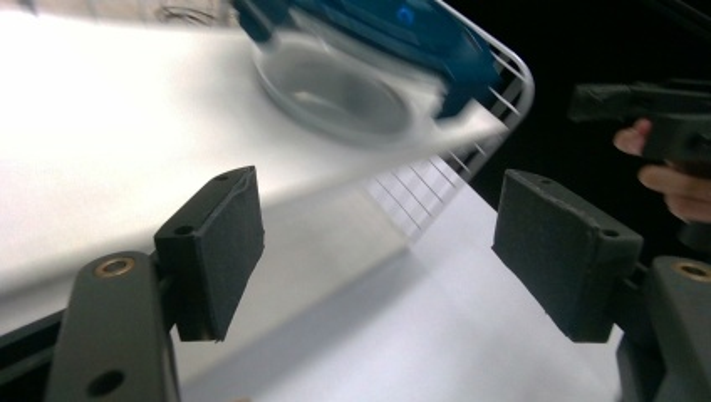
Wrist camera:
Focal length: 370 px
**How far is point (124, 161) from where the picture was taken?**
That's 7.0 in.

**Camera-to-point (151, 175) range?**
Estimated at 7.0 in.

**Camera distance of point (527, 131)?**
Close to 41.5 in.

**Point (559, 223) or point (379, 335): which one is nearer the camera?**
Point (559, 223) is the nearer one.

**How far is it from point (527, 131) over to point (463, 297)?**
The distance is about 30.3 in.

**Which of point (450, 211) and point (463, 297) is the camera farther from?**
I think point (450, 211).

